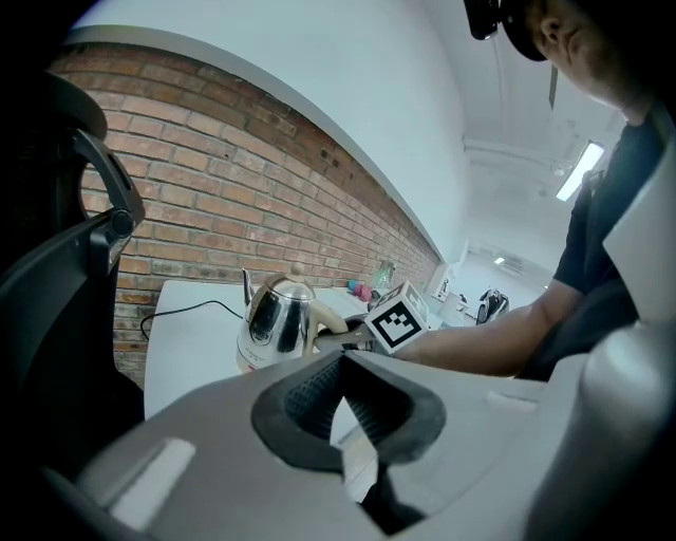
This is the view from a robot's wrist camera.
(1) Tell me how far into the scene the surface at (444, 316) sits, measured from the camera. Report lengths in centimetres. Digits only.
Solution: 134.1
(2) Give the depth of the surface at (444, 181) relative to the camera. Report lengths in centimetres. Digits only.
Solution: 128.8
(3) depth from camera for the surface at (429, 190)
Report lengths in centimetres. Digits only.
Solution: 112.4
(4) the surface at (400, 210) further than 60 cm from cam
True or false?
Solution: True
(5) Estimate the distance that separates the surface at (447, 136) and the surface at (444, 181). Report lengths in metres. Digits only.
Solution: 0.428
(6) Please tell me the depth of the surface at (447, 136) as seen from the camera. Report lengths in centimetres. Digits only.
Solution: 104.4
